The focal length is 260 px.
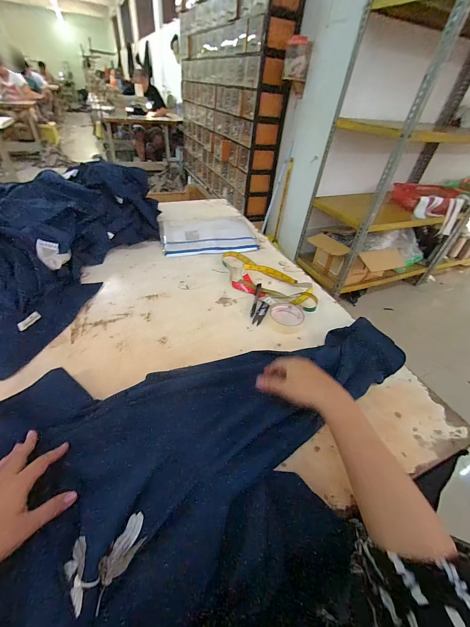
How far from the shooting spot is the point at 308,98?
165.4 cm

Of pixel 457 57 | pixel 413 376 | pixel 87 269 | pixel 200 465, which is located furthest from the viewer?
pixel 457 57

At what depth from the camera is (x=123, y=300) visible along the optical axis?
633 millimetres

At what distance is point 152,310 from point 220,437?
0.347m

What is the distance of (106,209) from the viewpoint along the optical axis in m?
0.798

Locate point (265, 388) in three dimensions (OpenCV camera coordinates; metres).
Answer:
(0.047, 0.116, 0.402)

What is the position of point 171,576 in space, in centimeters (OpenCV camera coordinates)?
(-7.0, 29.0, 28.8)

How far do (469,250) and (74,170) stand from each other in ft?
9.113

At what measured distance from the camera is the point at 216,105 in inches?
90.83

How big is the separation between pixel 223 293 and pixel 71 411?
1.349ft

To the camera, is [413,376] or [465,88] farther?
[465,88]

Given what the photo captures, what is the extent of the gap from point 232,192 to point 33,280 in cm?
218.5

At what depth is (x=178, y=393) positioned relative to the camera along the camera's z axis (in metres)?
0.438

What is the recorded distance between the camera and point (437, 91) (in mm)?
1684

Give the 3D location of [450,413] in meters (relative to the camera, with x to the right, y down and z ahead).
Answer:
(0.381, 0.177, 0.462)

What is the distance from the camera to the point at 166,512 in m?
0.318

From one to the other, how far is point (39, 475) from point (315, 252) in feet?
6.091

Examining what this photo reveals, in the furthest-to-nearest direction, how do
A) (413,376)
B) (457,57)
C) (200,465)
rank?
(457,57)
(413,376)
(200,465)

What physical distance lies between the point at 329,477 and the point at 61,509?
13.61 inches

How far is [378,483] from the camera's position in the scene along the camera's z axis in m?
0.307

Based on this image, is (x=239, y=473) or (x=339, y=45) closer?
(x=239, y=473)

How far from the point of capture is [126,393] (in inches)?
17.19

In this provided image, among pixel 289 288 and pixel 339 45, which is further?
pixel 339 45
